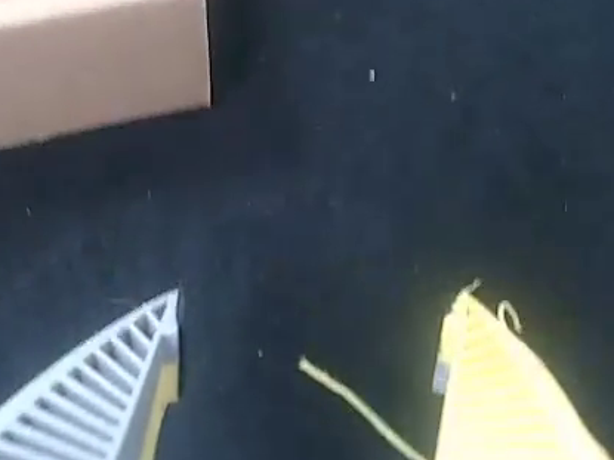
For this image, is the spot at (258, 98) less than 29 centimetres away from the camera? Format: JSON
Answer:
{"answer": true}
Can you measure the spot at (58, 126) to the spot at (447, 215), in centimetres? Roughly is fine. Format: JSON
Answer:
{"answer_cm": 12}
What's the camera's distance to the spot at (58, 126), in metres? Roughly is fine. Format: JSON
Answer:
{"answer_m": 0.20}
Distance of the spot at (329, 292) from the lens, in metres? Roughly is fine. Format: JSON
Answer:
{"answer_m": 0.19}
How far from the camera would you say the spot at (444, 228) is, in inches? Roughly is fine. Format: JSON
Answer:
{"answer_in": 8}
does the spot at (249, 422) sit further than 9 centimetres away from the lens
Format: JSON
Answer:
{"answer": true}
